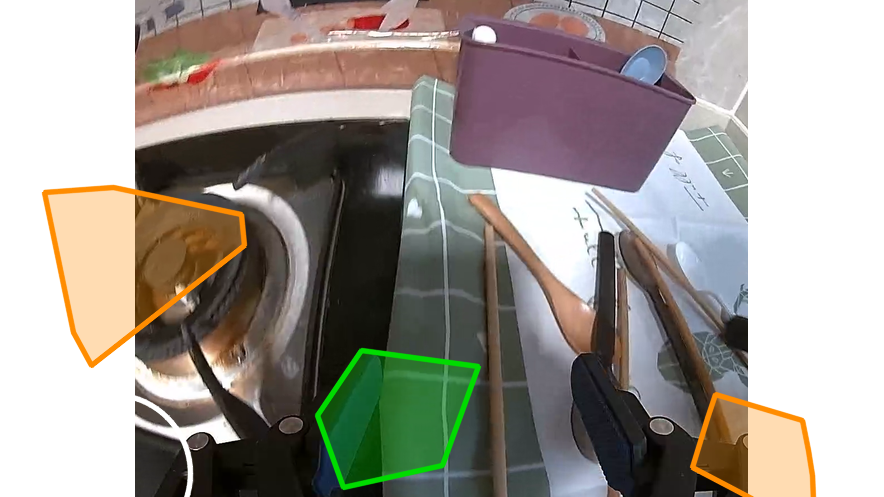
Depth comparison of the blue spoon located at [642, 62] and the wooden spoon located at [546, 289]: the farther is the blue spoon.
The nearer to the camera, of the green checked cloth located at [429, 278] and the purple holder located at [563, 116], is the green checked cloth.
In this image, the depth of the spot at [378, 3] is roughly 28.0 cm.
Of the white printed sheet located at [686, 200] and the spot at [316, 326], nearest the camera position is the spot at [316, 326].
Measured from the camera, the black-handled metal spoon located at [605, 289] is 20.6 cm away.
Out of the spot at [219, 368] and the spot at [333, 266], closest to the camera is the spot at [219, 368].
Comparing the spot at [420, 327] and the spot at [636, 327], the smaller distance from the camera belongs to the spot at [420, 327].
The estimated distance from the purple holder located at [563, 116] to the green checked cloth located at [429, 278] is 15.2 cm.
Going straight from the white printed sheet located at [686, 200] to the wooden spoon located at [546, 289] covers 21.2 cm.
